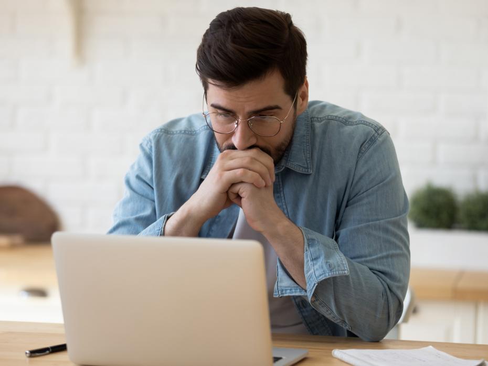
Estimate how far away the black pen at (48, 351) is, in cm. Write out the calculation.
Opposite edges: (25, 355), (66, 347)
Physical span across the line of sight ≈ 6.1 cm
Span in the image = √((66 − 25)² + (355 − 347)²) = 42 px
Focal length ≈ 1070 px
Distance = focal length × physical span ÷ span in the image = 1070 × 6.1 ÷ 42 = 155.4 cm
